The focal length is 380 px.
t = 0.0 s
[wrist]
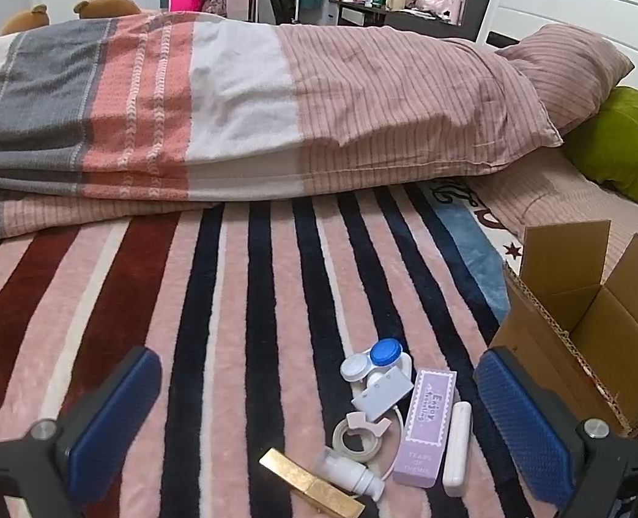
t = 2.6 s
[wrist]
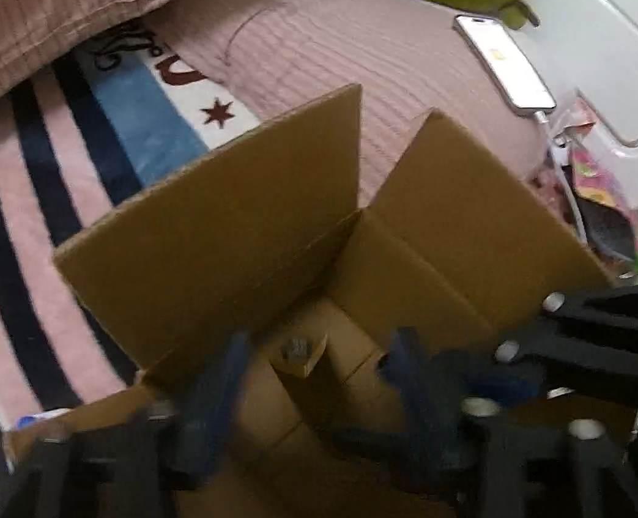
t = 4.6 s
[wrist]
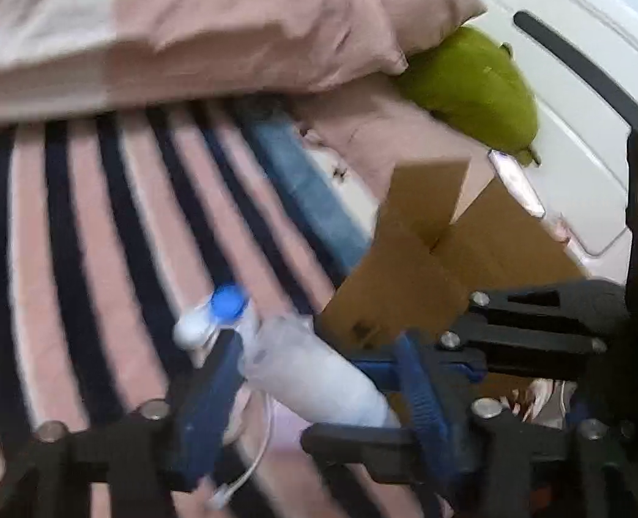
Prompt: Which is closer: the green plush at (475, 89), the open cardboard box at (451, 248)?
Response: open cardboard box

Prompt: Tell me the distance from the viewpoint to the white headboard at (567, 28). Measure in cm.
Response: 60.1

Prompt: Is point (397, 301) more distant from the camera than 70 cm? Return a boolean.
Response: False

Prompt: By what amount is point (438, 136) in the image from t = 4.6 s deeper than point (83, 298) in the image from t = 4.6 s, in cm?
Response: 36.8

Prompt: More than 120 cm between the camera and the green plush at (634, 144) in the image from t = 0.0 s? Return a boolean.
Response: False

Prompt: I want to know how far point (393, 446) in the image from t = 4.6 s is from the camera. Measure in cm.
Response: 10.5

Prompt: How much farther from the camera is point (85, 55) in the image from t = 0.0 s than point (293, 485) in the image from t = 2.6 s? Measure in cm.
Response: 24.2

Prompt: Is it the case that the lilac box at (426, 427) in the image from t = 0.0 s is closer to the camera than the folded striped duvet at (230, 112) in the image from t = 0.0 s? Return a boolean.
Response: True

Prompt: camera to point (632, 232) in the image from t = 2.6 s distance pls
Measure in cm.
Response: 33.5

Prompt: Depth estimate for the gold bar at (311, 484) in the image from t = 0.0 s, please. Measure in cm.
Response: 24.9

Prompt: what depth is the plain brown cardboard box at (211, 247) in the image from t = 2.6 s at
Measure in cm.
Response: 13.3

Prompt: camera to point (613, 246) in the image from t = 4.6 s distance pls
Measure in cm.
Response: 61.4

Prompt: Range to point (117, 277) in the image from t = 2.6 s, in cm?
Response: 10.6

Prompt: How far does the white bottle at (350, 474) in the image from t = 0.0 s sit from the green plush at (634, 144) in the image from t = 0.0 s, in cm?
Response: 71.4

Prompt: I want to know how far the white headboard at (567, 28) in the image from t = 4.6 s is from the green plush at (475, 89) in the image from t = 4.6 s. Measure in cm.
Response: 34.5

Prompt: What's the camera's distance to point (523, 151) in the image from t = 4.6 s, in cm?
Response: 66.7

